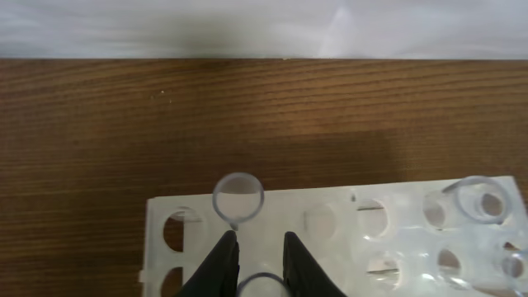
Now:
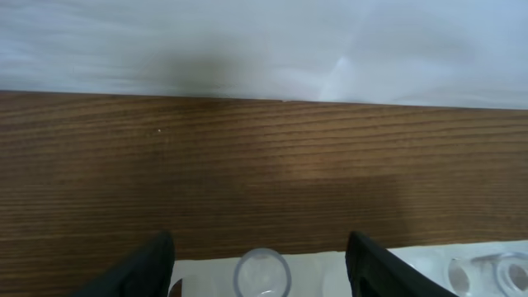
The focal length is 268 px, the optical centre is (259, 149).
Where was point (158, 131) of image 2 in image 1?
[162, 92]
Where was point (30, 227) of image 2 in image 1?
[51, 183]
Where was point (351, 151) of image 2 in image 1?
[351, 106]
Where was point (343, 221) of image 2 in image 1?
[343, 173]
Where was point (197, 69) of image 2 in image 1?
[196, 28]
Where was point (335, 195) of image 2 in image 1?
[335, 149]
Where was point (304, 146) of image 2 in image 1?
[304, 103]
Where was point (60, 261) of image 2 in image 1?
[80, 213]
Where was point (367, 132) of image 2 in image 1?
[368, 87]
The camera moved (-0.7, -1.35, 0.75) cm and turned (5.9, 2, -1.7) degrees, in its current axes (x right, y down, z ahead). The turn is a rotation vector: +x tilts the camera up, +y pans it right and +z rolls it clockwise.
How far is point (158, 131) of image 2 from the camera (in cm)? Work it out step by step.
Match in image 1: (162, 92)
Lens distortion: small
Corrected for the turn = (162, 92) rotated by (-5.9, -2, 1.7) degrees = (154, 117)
Disparity in y = 117 - 131 = -14 px
Pixels from centre = 117 - 149 = -32 px
Depth = (focal length · move down - pixels from centre · move ahead) / disparity = (268 · (-1.35) - (-32) · 0.75) / (-14) = (-361.8 - (-24)) / (-14) = -337.8 / (-14) = 24.1 cm
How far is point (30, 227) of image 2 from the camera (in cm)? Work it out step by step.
Match in image 1: (51, 183)
Lens distortion: small
Corrected for the turn = (51, 183) rotated by (-5.9, -2, 1.7) degrees = (30, 206)
Disparity in y = 206 - 227 = -21 px
Pixels from centre = 206 - 149 = 57 px
Depth = (focal length · move down - pixels from centre · move ahead) / disparity = (268 · (-1.35) - 57 · 0.75) / (-21) = (-361.8 - 42.75) / (-21) = -404.55 / (-21) = 19.3 cm
